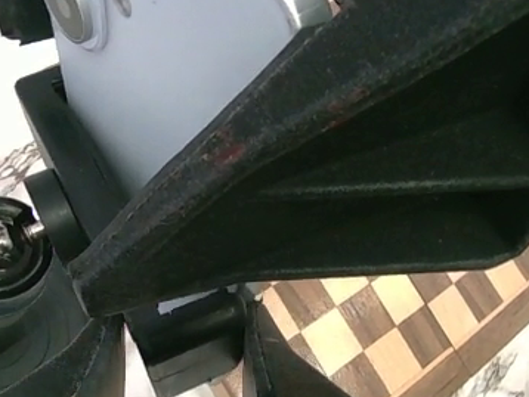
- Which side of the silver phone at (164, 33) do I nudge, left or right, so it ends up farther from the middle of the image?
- Right.
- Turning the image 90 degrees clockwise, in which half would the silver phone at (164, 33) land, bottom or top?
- Top.
